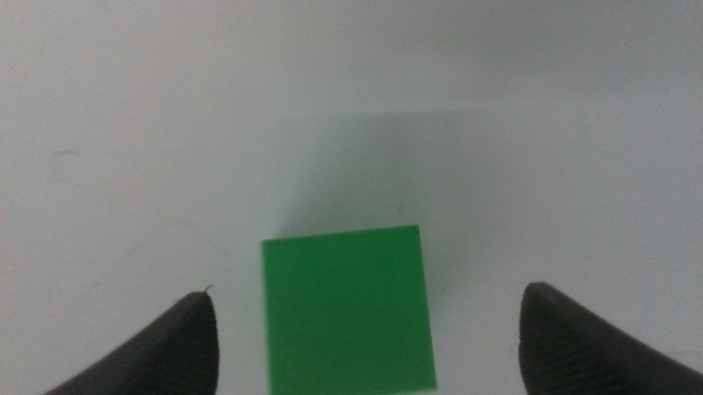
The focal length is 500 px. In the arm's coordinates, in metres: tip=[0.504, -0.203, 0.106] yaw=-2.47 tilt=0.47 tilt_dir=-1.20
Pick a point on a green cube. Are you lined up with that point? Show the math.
Green cube: at (347, 316)
Going straight down, the gripper lands at: (351, 310)
Error right in the picture ≈ -0.001 m
Error up in the picture ≈ -0.002 m
Picture right, in the arm's axes = (cos(yaw), sin(yaw)) = (cos(-2.47), sin(-2.47)) = (-0.783, -0.622)
Picture up, in the arm's axes = (-sin(yaw), cos(yaw)) = (0.622, -0.783)
Move = error right * picture right + error up * picture up = -0.001 * (-0.783, -0.622) + (-0.002) * (0.622, -0.783) = (0.000, 0.002) m
Goal = tip + move = (0.504, -0.203) + (0.000, 0.002) = (0.504, -0.201) m
Distance to move = sqrt(0.000^2 + 0.002^2) = 0.002 m
Lined up (within 0.02 m)? 0.002 < 0.02, so yes
